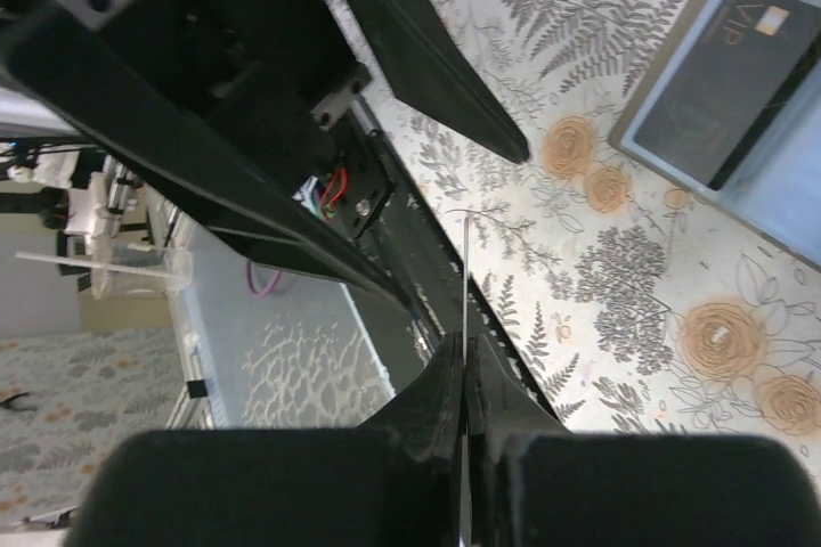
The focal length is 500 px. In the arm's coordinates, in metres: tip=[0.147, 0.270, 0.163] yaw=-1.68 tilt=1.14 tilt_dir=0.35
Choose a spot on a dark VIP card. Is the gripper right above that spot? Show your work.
Dark VIP card: at (762, 45)
Going straight down, the gripper lands at: (676, 328)
Offset right in the image ~ 0.050 m
Offset up in the image ~ 0.130 m
Image right, in the arm's axes = (cos(yaw), sin(yaw)) = (cos(-1.68), sin(-1.68)) = (-0.109, -0.994)
Image up, in the arm's axes = (-sin(yaw), cos(yaw)) = (0.994, -0.109)
Move = offset right * image right + offset up * image up = 0.050 * (-0.109, -0.994) + 0.130 * (0.994, -0.109) = (0.124, -0.064) m
Target = tip + move = (0.147, 0.270) + (0.124, -0.064) = (0.271, 0.206) m
Distance to move = sqrt(0.124**2 + (-0.064)**2) = 0.140 m
Lined up (within 0.02 m)? 0.140 >= 0.02, so no
